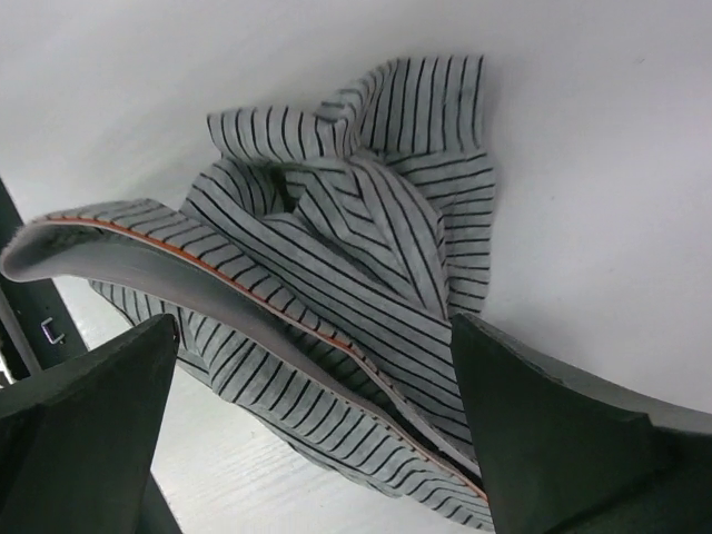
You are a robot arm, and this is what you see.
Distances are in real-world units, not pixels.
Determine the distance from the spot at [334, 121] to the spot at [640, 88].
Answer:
0.126 m
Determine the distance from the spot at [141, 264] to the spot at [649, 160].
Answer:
0.200 m
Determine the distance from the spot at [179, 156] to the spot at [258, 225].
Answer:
0.077 m
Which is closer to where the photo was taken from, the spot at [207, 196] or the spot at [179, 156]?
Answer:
the spot at [207, 196]
